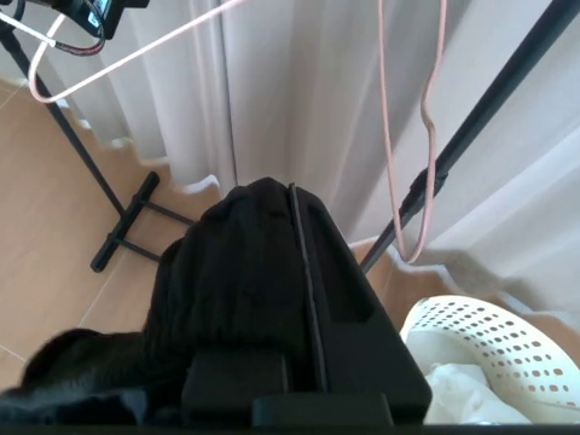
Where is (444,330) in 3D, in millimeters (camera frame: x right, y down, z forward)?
(448, 331, 1195)

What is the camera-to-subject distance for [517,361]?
41.84 inches

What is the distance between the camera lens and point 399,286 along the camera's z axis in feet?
4.338

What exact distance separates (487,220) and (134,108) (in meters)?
1.018

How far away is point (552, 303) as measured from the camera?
46.85 inches

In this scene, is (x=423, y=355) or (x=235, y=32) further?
(x=423, y=355)

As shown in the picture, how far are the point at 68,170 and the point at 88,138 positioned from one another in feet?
0.521

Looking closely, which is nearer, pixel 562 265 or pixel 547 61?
pixel 547 61

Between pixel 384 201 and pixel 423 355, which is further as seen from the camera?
pixel 423 355

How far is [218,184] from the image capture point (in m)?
1.424

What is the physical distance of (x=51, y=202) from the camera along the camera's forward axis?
53.09 inches

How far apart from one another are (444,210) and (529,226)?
18.1 centimetres

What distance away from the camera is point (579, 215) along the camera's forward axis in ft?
2.748

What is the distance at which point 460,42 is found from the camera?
1.981 feet

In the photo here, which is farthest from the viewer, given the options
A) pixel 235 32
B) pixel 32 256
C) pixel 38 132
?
pixel 38 132

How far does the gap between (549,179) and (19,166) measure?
5.397 feet

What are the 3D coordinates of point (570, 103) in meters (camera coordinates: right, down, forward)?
(0.424, -0.173, 0.636)

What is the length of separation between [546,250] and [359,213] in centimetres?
44.5

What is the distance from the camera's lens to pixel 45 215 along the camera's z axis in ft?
4.348

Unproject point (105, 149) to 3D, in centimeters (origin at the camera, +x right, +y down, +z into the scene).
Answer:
(-71.6, -26.6, 146.5)

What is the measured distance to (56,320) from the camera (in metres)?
1.177

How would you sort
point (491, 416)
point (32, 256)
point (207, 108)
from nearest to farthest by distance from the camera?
point (491, 416) < point (207, 108) < point (32, 256)

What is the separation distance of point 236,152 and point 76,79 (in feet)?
1.856
